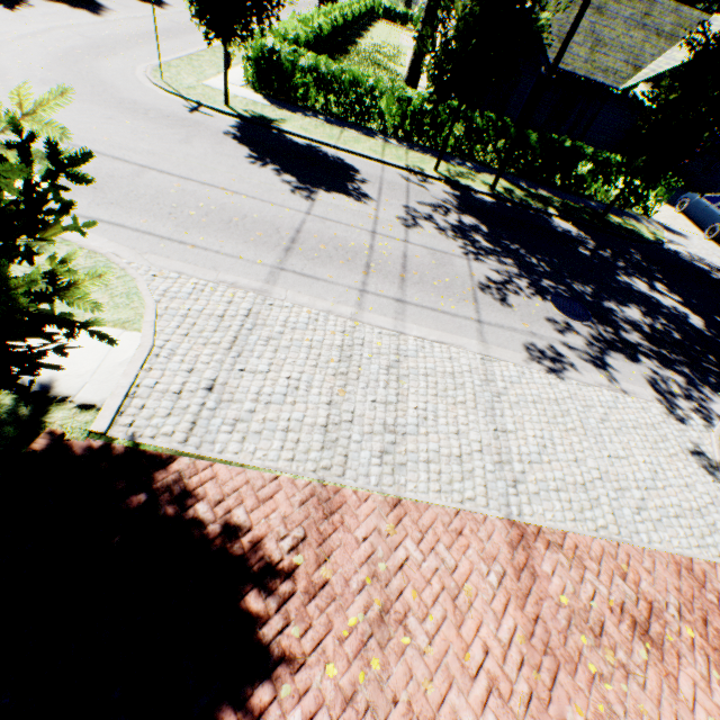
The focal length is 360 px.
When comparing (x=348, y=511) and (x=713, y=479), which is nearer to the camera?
(x=348, y=511)

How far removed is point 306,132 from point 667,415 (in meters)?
13.9

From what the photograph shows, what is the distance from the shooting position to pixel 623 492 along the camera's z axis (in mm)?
5867

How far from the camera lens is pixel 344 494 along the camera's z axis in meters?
4.73

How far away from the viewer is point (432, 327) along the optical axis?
751 centimetres

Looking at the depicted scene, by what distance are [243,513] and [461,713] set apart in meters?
2.87

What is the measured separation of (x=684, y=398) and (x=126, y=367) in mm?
10987

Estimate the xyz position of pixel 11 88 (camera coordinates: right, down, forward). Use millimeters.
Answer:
(-9664, -7541, 9992)

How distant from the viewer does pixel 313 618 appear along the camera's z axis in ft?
11.8

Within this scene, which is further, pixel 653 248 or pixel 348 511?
pixel 653 248

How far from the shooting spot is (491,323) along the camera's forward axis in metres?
8.14

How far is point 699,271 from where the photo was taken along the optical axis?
13922 mm

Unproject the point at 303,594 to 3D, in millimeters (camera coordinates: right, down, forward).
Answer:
(-589, 2431, 3730)

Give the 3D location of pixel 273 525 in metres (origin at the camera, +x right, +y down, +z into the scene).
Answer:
(-1.00, 1.93, 4.18)

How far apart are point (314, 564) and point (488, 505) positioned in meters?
2.62

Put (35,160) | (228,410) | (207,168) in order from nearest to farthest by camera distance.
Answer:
(35,160), (228,410), (207,168)

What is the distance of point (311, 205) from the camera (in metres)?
9.77

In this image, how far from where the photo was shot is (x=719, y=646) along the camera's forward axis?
14.6 feet

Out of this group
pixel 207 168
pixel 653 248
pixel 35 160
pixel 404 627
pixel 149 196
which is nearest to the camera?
pixel 35 160

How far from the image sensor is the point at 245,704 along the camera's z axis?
9.87 feet

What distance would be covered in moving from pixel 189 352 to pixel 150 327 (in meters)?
0.76

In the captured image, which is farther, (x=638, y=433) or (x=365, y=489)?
(x=638, y=433)

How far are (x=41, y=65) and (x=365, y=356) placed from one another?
48.5 feet
